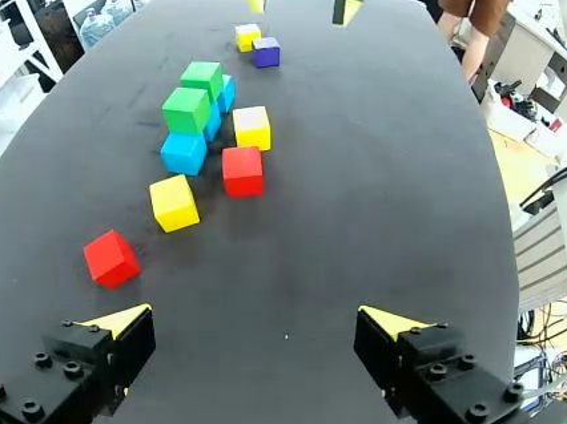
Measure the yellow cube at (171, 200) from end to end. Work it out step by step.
True span ≈ 4.0 cm
Edge pixels: (164, 179), (180, 227)
Span in the image = √((180 − 164)² + (227 − 179)²) = 51 px
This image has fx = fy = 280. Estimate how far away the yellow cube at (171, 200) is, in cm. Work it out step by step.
Depth = focal length × true span / span in the image = 280 × 4.0 / 51 = 22.0 cm
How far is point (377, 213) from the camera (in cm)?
22.4
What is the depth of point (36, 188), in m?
0.260
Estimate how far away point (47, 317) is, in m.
0.189
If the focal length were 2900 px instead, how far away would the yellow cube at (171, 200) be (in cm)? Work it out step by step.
Depth = focal length × true span / span in the image = 2900 × 4.0 / 51 = 227.5 cm
